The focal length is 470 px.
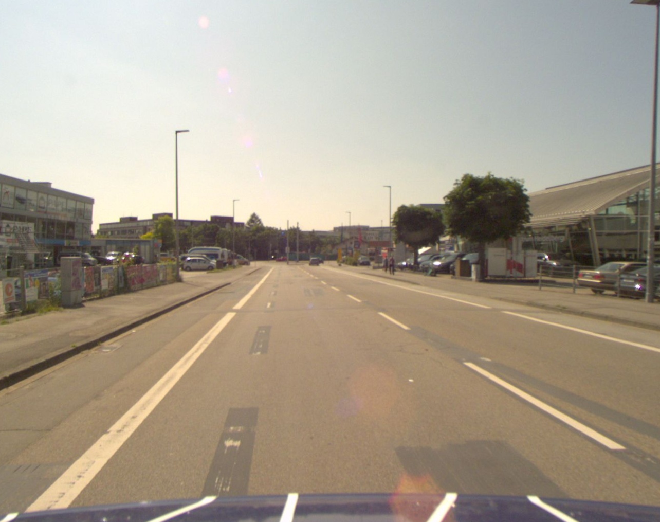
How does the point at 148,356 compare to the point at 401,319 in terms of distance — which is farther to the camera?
the point at 401,319

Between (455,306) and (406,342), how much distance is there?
7570mm

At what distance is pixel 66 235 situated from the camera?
222 ft

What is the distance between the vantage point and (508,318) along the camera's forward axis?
44.1 ft

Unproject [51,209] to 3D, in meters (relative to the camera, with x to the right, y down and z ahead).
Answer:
(-37.50, -6.88, 59.89)

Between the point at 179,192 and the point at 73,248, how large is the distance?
53898mm

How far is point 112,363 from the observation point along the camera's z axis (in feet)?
24.8

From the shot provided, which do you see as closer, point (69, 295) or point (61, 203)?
point (69, 295)

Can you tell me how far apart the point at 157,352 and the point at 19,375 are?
2481 mm

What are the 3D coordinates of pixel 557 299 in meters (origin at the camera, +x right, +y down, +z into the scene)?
(8.42, 1.45, 18.29)

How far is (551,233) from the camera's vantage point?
121 ft

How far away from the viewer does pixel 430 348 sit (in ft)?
27.9

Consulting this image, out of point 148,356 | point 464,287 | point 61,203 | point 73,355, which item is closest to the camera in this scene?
point 73,355

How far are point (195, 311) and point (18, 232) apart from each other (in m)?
40.7

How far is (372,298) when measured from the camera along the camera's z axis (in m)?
18.6

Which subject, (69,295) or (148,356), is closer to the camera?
(148,356)

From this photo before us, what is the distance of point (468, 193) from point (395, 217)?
1575 cm

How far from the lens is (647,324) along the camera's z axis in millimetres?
12011

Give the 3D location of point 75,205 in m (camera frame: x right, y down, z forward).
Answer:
(-38.15, -8.29, 67.05)

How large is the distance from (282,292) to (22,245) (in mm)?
44271

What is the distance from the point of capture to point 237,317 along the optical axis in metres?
13.2

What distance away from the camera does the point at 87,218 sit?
73.9 m

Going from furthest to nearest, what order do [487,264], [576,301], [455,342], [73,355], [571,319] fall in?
[487,264] → [576,301] → [571,319] → [455,342] → [73,355]
